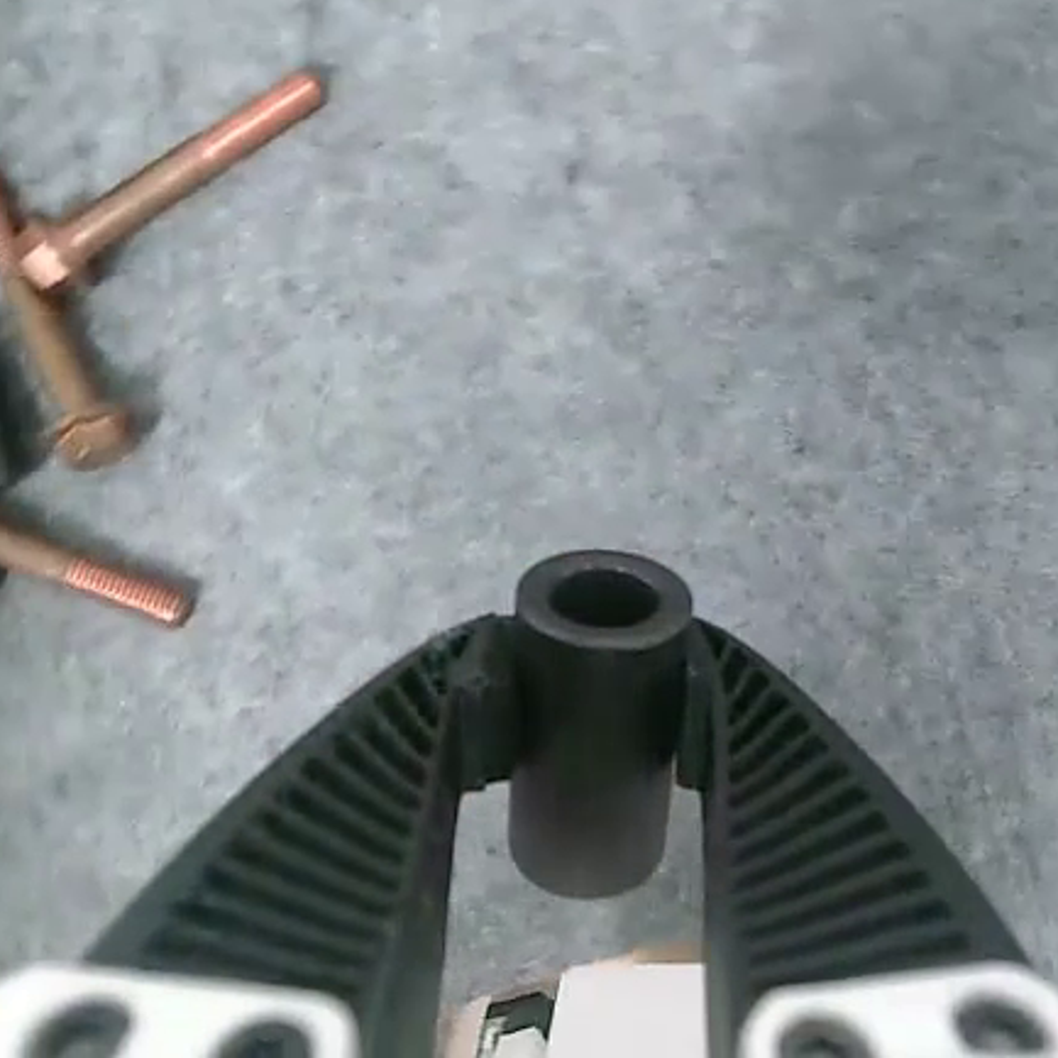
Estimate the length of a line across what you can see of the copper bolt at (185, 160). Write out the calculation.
Real size ≈ 7.6 cm
Endpoints: (23, 269), (311, 76)
Size in the image = sqrt((311 - 23)^2 + (269 - 76)^2) = 347 px
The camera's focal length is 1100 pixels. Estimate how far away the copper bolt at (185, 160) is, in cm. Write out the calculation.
Distance = focal length * real size / size in the image = 1100 * 7.6 / 347 = 24.1 cm
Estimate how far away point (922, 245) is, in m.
0.252
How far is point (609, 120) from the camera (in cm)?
25.3
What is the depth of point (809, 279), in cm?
25.3
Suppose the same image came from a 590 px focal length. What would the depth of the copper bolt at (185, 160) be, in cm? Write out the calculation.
Distance = focal length * real size / size in the image = 590 * 7.6 / 347 = 12.9 cm
